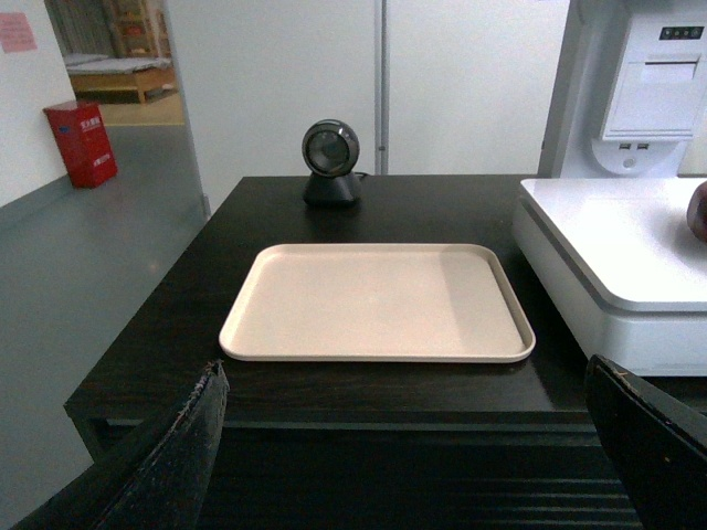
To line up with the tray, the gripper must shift left.
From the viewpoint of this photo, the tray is 0.501 m away.
